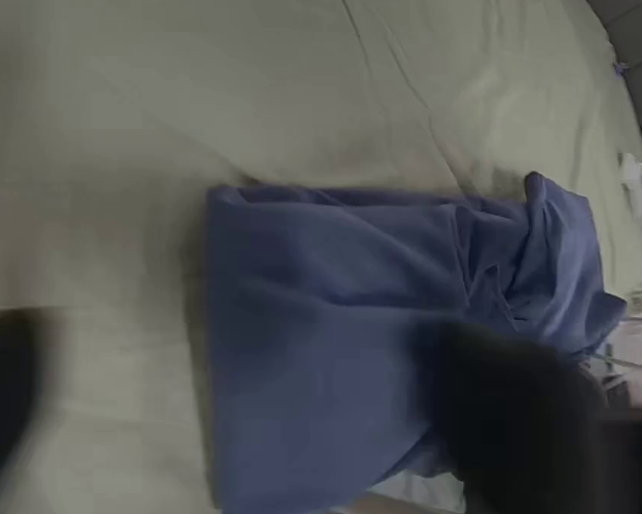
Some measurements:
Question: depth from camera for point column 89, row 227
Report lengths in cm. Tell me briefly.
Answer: 12.8 cm from the camera.

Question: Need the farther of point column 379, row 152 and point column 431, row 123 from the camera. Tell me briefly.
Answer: I think point column 431, row 123.

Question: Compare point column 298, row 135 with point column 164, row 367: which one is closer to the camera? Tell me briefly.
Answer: The nearer one is point column 164, row 367.

